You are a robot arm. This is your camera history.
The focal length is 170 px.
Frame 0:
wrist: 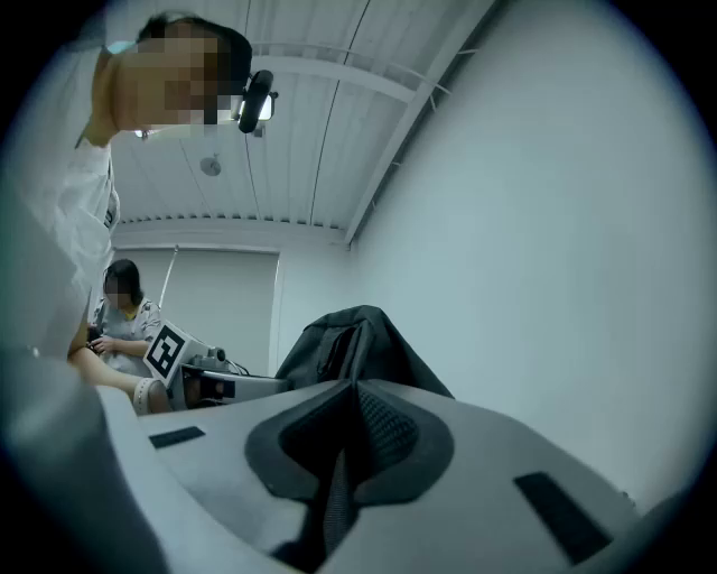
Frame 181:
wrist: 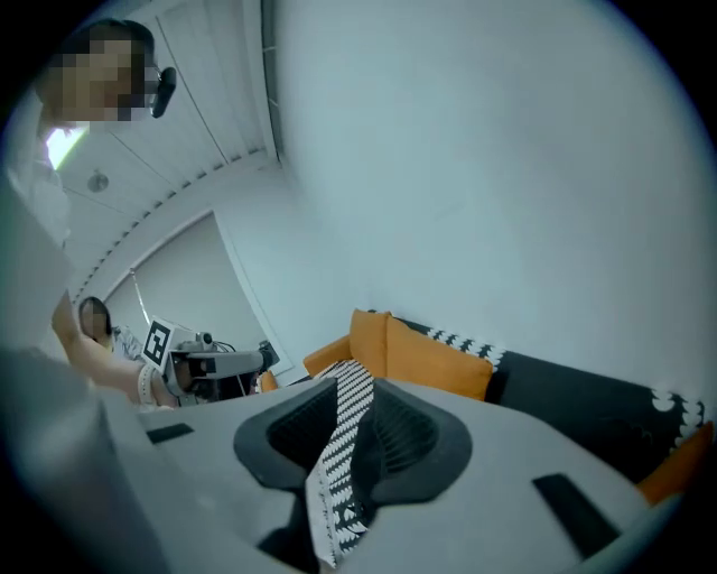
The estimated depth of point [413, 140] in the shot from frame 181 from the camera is 0.33 metres.
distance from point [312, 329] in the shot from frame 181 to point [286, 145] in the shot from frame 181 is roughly 1.88 metres
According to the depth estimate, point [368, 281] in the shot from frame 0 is 1.74 metres from the camera.
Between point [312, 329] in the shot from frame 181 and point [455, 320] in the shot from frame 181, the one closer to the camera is point [455, 320] in the shot from frame 181.
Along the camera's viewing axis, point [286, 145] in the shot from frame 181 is 1.31 metres out.
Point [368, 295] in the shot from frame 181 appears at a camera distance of 1.16 metres.
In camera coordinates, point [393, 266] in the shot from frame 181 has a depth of 0.70 metres.
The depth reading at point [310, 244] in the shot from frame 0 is 2.09 metres.
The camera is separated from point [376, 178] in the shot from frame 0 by 1.39 metres.
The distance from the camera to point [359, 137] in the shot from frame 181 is 0.48 metres.
